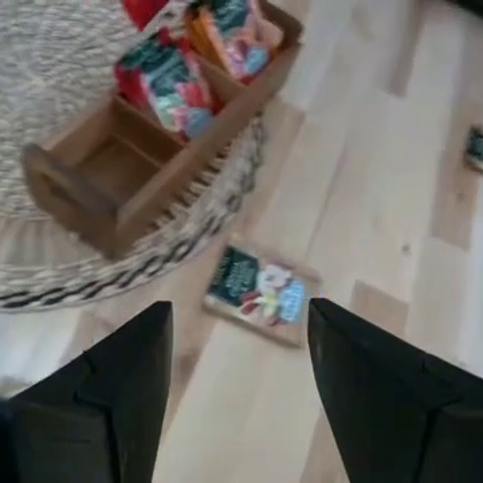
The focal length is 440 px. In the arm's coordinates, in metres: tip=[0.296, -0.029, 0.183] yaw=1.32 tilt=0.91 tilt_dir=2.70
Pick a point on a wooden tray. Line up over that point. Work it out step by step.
Wooden tray: at (110, 172)
Going straight down, the gripper lands at: (150, 429)
Error right in the picture ≈ -0.043 m
Error up in the picture ≈ 0.171 m
Picture right, in the arm's axes = (cos(yaw), sin(yaw)) = (cos(1.32), sin(1.32)) = (0.248, 0.969)
Picture up, in the arm's axes = (-sin(yaw), cos(yaw)) = (-0.969, 0.248)
Move = error right × picture right + error up × picture up = -0.043 × (0.248, 0.969) + 0.171 × (-0.969, 0.248) = (-0.176, 0.001) m
Target = tip + move = (0.296, -0.029) + (-0.176, 0.001) = (0.120, -0.028) m
Length of the move = √((-0.176)² + 0.001²) = 0.176 m
Lined up before the move (within 0.02 m)? 0.176 ≥ 0.02, so no
